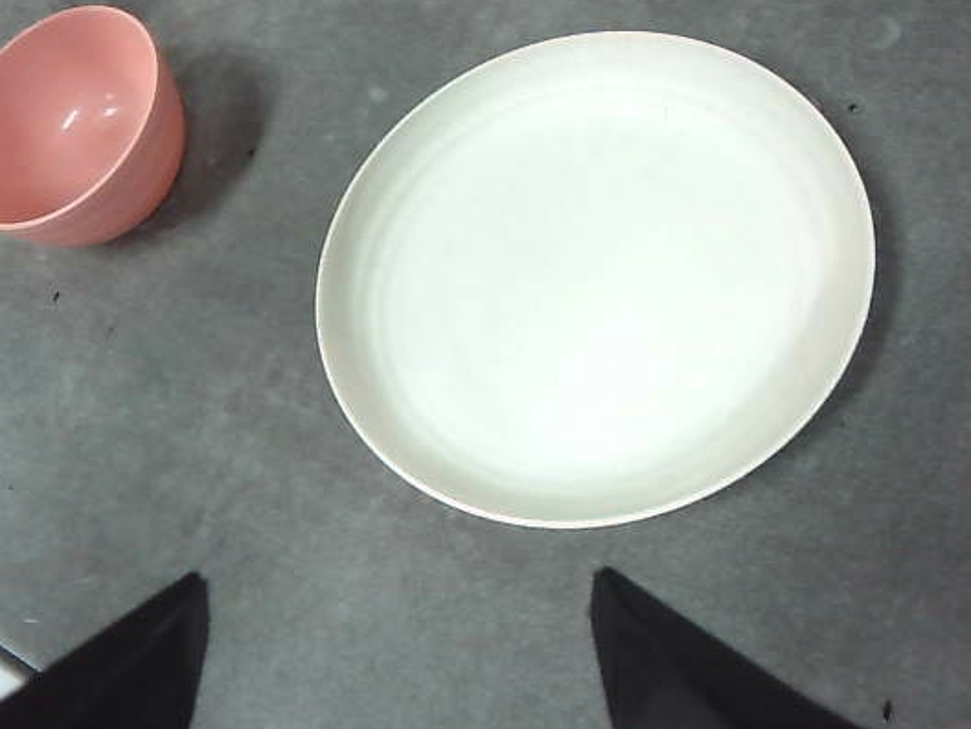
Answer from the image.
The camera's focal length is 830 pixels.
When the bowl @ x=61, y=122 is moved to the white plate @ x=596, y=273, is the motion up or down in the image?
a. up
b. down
b
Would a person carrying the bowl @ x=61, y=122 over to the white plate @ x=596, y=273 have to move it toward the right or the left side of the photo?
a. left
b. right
b
